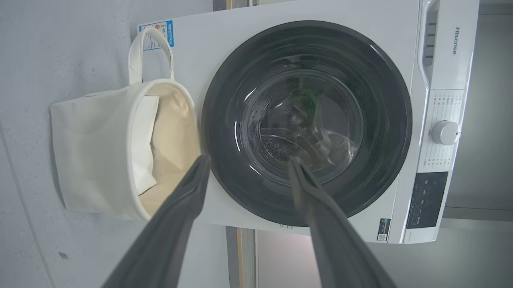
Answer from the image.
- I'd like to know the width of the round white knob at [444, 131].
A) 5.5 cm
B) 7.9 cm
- A
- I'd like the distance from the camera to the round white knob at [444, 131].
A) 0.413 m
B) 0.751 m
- A
